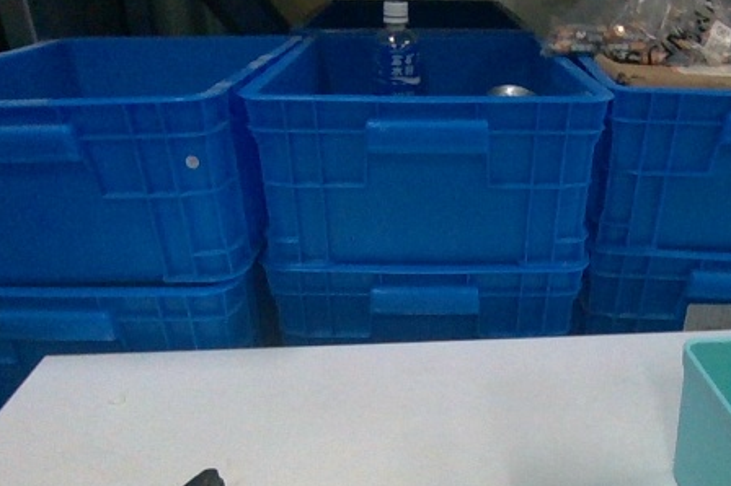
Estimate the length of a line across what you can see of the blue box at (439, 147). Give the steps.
Actual span ≈ 28.9 cm
Endpoints: (260, 150), (595, 146)
Apparent span = sqrt((595 - 260)^2 + (150 - 146)^2) = 335 px
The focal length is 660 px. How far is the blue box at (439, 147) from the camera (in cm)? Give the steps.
Distance = focal length * actual span / apparent span = 660 * 28.9 / 335 = 56.9 cm
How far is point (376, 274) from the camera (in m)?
0.621
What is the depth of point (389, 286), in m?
0.627
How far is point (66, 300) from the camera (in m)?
0.575
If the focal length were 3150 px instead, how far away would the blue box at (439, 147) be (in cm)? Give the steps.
Distance = focal length * actual span / apparent span = 3150 * 28.9 / 335 = 271.7 cm
